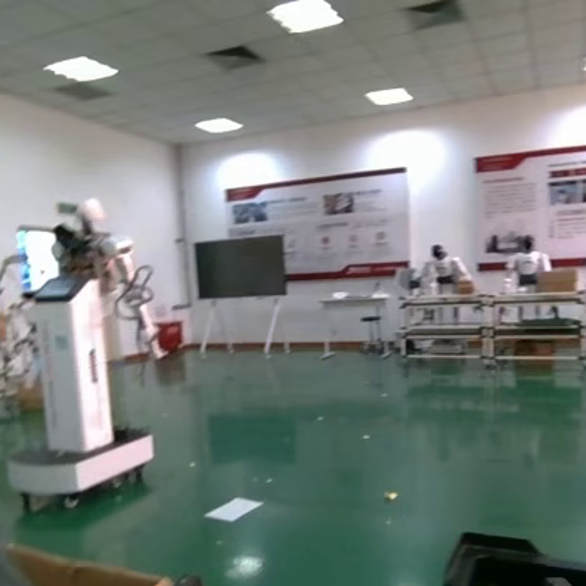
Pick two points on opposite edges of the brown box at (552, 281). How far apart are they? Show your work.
True size ≈ 40.9 cm
Endpoints: (538, 281), (577, 281)
Apparent size = 577 - 538 = 39 px
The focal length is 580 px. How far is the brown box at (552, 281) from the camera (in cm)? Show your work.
Distance from the camera = focal length · true size / apparent size = 580 · 40.9 / 39 = 608.3 cm
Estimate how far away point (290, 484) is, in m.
3.191
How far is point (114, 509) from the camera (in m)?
2.960
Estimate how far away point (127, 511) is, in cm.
292.9
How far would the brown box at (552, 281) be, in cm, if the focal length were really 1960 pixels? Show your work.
Distance from the camera = focal length · true size / apparent size = 1960 · 40.9 / 39 = 2055.5 cm
